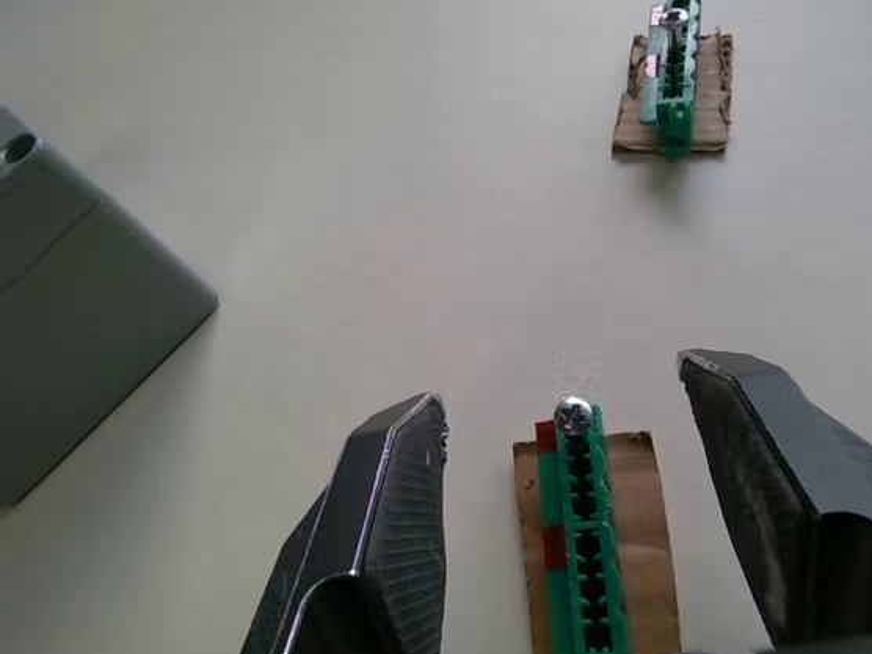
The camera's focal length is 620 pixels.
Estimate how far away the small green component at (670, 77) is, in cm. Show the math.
Physical size ≈ 1.3 cm
Edge pixels: (645, 76), (695, 79)
Size in the image = √((695 − 645)² + (79 − 76)²) = 50 px
Depth = focal length × physical size / size in the image = 620 × 1.3 / 50 = 16.1 cm
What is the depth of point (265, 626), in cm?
6.1
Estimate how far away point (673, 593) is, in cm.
11.9
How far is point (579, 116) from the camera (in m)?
0.19
